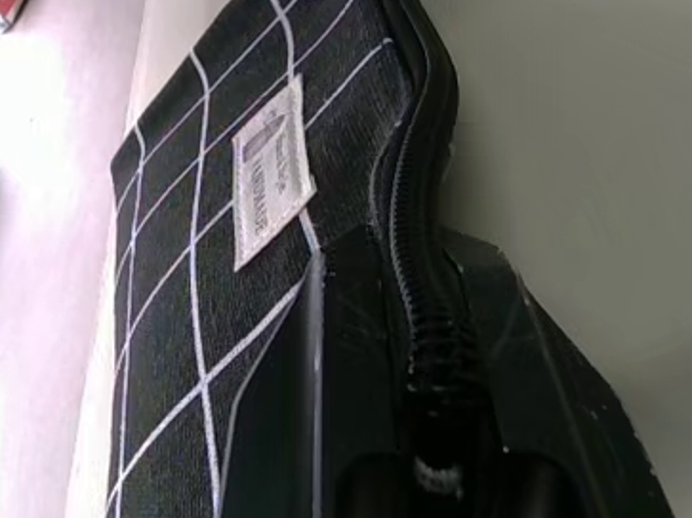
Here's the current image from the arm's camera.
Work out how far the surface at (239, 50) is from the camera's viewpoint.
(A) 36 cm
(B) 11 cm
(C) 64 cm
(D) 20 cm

D

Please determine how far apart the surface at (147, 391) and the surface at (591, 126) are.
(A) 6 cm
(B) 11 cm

B

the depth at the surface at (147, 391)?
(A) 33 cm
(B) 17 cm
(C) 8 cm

B

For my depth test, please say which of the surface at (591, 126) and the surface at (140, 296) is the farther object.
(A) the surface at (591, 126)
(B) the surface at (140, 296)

B

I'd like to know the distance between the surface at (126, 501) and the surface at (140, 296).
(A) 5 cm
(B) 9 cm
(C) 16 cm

A

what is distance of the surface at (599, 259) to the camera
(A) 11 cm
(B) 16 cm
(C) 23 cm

A

